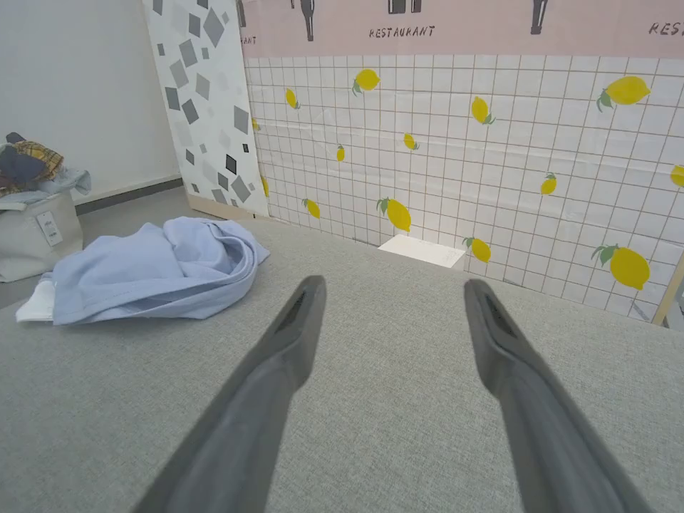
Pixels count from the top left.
Depth to the garment at 148,273, please. In cm, please. Round it. Reply in plain English.
The photo places the garment at 148,273 at a depth of 34 centimeters.
How far into the scene is the spot at pixel 412,481, counting from the camera (cm)? Round it. Reply in plain English.
The spot at pixel 412,481 appears at a camera distance of 19 centimeters.
what's the gap in depth from the spot at pixel 677,313 to the spot at pixel 117,131
In cm, please. Round it. Reply in plain English.
Measured from the camera, the spot at pixel 117,131 sits behind the spot at pixel 677,313 by 99 centimeters.
What's the range from the camera to the spot at pixel 422,412 (cm)? Round it. Reply in plain English.
The spot at pixel 422,412 appears at a camera distance of 23 centimeters.
How far does the camera sit from the spot at pixel 549,380 (cm)? Round it. Reply in plain English.
Along the camera's viewing axis, the spot at pixel 549,380 is 6 centimeters out.
Is the spot at pixel 531,159 set back farther from the camera than the spot at pixel 605,20? (Y/N)
Y
